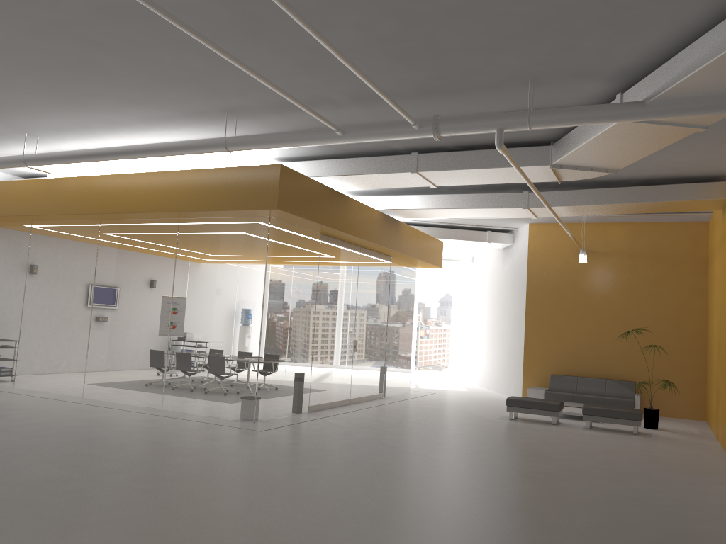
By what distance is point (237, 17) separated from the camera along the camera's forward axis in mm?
6049

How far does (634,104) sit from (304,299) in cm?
643

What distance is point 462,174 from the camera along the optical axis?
32.6 feet

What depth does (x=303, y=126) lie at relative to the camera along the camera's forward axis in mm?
9284

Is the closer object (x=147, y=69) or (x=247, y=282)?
(x=147, y=69)

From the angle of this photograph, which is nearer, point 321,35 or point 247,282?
point 321,35

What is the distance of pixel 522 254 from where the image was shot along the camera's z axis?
1635cm

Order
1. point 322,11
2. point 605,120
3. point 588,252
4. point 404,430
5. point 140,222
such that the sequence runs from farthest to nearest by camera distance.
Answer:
point 588,252 > point 140,222 > point 404,430 > point 605,120 > point 322,11

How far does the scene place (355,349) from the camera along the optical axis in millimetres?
13118

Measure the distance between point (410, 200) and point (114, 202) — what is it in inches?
220

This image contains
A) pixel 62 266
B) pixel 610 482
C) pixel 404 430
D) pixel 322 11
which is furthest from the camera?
pixel 62 266

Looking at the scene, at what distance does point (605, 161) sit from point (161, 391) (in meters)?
7.92

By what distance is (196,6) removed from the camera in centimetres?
588

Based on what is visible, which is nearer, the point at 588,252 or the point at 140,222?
the point at 140,222

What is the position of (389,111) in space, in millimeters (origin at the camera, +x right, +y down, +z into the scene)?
(356, -2148, 8411)

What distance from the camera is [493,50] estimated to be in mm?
6410

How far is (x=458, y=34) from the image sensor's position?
20.0 ft

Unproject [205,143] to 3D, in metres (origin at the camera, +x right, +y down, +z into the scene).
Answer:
(-2.25, -1.83, 8.96)

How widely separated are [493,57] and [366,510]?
15.3 feet

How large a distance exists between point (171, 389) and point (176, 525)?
602 centimetres

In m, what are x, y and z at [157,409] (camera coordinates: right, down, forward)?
(-3.50, 2.33, 10.67)

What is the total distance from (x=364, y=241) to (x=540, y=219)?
539 cm

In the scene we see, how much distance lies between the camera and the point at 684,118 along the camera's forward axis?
22.6 feet
